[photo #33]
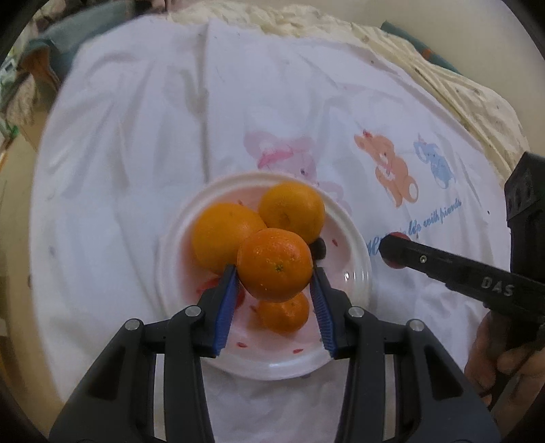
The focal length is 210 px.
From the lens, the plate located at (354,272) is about 0.198 metres away.
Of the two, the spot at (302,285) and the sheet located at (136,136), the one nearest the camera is the spot at (302,285).
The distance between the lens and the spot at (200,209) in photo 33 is 0.188 metres.
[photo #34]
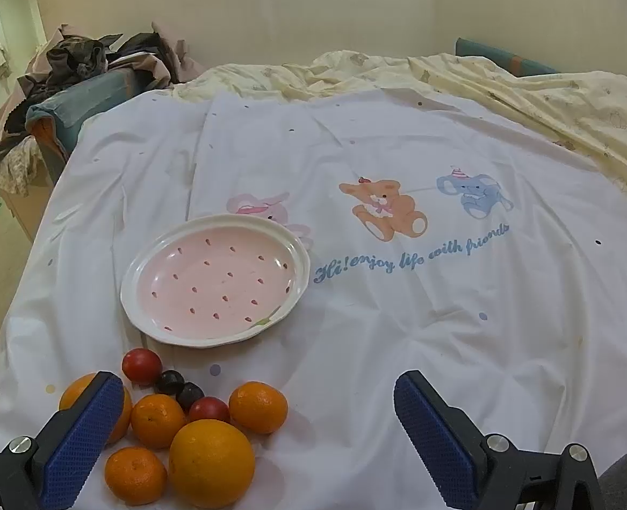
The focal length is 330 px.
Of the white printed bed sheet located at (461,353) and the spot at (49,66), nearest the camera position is the white printed bed sheet located at (461,353).
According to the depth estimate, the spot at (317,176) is 0.501 metres from the camera.
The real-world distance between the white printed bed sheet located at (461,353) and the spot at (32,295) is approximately 0.464 metres.
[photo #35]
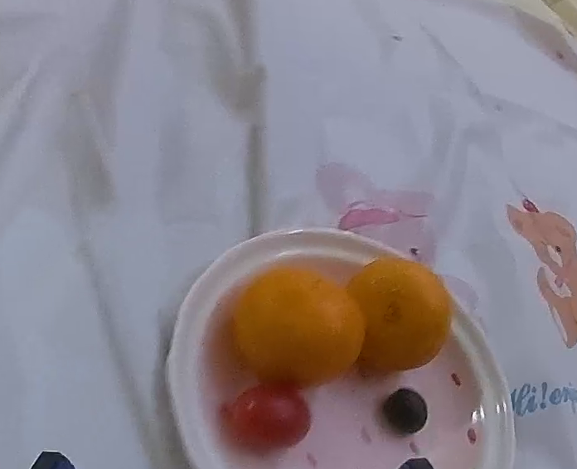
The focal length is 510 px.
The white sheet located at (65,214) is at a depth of 0.258 metres.
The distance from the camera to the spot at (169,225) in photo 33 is 0.169 metres.
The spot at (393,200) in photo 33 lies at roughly 0.258 metres from the camera.
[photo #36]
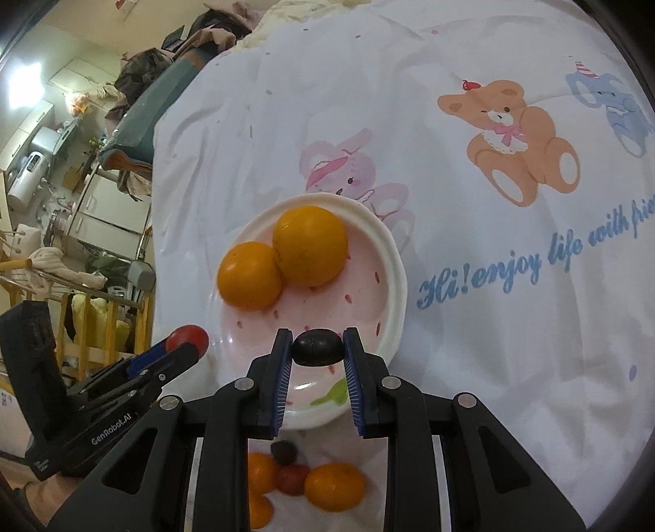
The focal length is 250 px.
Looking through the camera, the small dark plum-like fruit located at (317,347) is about 0.112 metres away.
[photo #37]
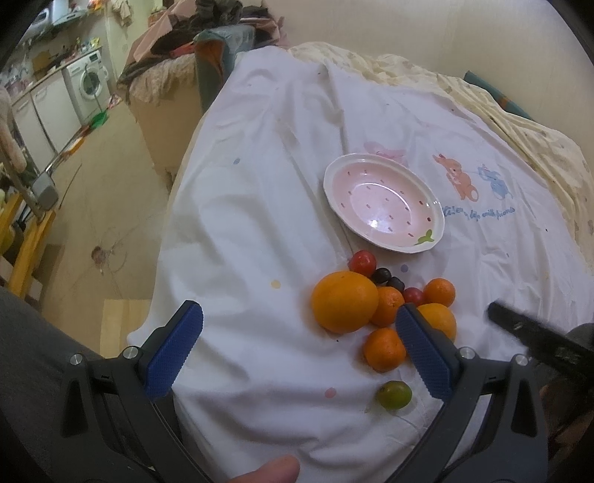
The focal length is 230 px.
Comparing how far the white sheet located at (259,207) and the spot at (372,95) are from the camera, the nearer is the white sheet located at (259,207).
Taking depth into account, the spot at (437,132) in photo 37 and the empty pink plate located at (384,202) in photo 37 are 0.372 metres apart.
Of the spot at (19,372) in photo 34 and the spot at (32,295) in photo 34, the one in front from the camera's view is the spot at (19,372) in photo 34.
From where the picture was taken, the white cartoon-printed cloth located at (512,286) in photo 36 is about 0.115 metres away.
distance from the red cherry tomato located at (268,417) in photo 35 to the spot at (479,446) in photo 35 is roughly 0.131 metres
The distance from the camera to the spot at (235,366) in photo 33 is 0.130 metres.
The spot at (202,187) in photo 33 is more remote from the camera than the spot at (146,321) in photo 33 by 0.054 metres.
